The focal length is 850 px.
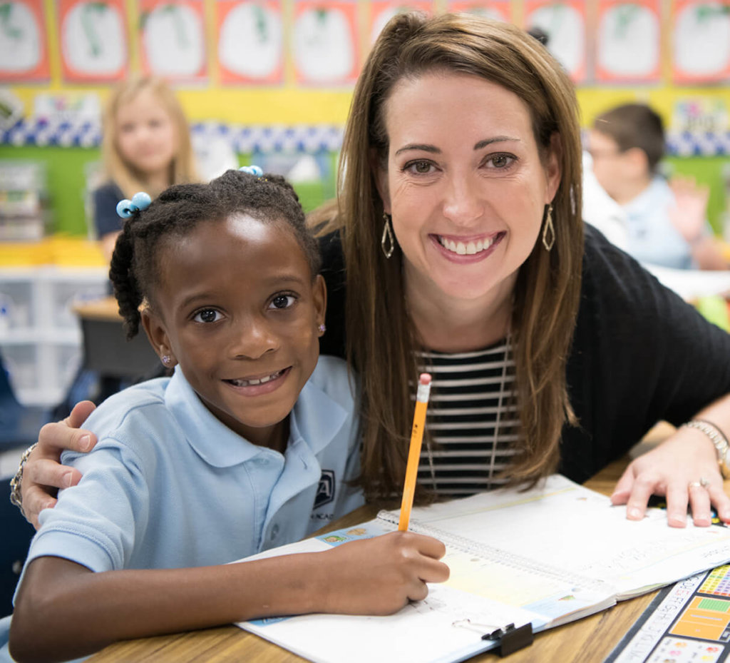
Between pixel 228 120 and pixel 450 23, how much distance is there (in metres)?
3.67

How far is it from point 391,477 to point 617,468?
40cm

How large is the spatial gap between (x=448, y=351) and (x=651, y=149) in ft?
9.49

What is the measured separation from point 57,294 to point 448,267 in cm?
358

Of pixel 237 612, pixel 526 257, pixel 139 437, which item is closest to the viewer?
pixel 237 612

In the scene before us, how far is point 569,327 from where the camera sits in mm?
1333

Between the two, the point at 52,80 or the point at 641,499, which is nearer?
the point at 641,499

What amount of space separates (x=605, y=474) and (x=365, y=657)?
72 centimetres

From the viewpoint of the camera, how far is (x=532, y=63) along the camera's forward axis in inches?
46.4

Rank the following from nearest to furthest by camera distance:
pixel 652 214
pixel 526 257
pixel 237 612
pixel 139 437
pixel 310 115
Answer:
pixel 237 612 → pixel 139 437 → pixel 526 257 → pixel 652 214 → pixel 310 115

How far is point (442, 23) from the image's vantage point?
47.9 inches

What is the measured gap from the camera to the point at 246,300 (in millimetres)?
1037

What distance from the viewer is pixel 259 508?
1.10 metres

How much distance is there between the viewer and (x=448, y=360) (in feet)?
4.50

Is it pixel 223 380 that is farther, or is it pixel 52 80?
pixel 52 80

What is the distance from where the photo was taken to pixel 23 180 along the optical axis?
470 centimetres

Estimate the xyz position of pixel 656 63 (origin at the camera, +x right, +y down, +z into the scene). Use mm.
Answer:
(1515, -1391, 4406)

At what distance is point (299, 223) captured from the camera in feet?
3.86

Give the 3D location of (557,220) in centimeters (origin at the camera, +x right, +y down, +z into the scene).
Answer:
(30, -17, 132)

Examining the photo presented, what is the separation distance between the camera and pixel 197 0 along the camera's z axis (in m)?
4.60

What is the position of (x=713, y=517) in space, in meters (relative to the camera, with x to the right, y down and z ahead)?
(0.46, 0.25, 1.13)

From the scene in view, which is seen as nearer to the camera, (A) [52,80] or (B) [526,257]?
(B) [526,257]

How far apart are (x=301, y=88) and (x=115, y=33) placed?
1.11 m
